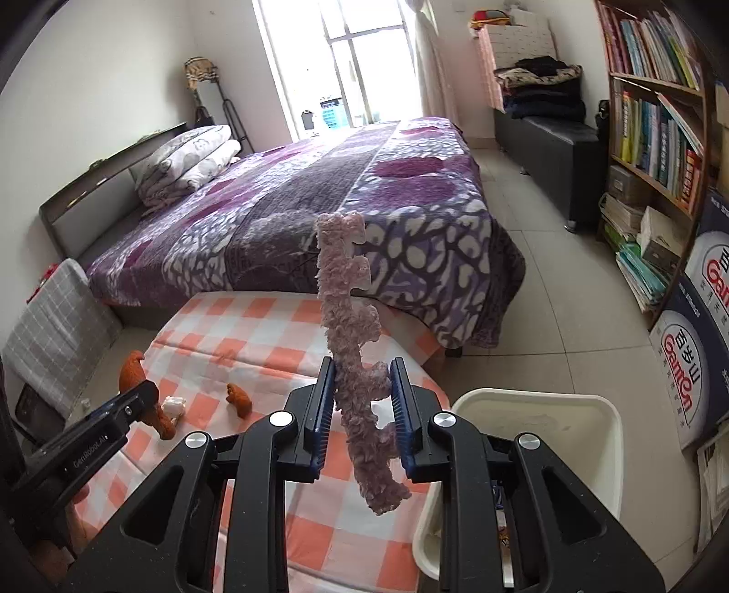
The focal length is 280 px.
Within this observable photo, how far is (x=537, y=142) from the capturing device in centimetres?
98.7

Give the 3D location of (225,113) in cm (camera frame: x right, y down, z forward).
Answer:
(-137.1, -181.7, 207.9)

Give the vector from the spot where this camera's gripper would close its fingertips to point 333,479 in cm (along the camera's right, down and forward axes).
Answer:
(-3.5, 15.8, 12.7)

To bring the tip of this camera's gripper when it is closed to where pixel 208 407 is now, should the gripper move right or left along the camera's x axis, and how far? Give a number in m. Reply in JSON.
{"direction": "left", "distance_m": 0.238}

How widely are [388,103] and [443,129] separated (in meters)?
1.367

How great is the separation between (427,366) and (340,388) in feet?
1.590

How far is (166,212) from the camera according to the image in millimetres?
1248

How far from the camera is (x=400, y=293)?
0.479 metres

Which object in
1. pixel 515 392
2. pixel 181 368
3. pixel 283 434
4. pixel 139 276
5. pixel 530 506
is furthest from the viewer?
pixel 139 276

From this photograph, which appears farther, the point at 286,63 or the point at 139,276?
the point at 286,63

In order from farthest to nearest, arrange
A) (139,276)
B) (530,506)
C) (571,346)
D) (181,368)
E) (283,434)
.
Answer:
(139,276), (571,346), (181,368), (283,434), (530,506)

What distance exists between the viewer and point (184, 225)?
32.30 inches

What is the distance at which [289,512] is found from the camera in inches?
9.10

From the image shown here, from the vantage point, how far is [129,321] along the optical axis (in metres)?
1.061

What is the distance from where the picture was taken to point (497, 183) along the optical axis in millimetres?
1363

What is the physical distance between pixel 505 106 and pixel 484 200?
1303 millimetres

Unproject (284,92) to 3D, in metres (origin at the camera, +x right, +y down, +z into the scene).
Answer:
(-0.746, -1.892, 2.011)

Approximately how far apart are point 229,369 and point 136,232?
1401 millimetres

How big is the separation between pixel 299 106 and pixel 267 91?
363mm

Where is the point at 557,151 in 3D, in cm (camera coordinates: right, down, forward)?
(75.9, -57.7, 80.5)

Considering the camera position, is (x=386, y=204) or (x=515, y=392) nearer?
(x=515, y=392)

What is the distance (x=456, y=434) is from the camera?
0.070 m

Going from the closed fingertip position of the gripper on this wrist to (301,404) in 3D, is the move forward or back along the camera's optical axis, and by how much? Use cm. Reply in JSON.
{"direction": "back", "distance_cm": 3.9}

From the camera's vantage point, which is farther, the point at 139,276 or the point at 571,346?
the point at 139,276

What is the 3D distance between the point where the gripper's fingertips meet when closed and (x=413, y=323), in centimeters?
39.9

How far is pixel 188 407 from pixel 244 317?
0.199m

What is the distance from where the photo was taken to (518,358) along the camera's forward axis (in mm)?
591
